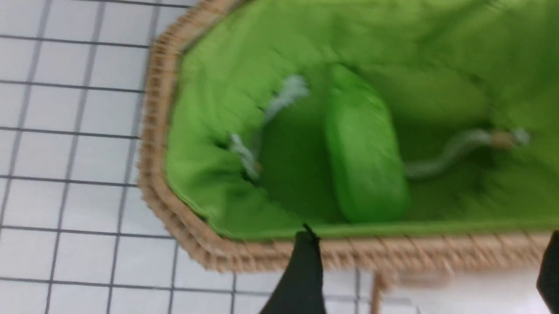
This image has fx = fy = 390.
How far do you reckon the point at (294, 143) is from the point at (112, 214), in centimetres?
Best guess: 16.3 cm.
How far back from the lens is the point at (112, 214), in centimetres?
Somewhere near 33.0 cm.
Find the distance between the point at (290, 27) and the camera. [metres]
I'd estimate 0.279 m.
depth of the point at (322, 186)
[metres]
Somewhere near 0.324 m.
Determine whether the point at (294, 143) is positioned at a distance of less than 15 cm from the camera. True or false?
False.
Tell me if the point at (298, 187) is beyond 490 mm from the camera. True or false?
False.
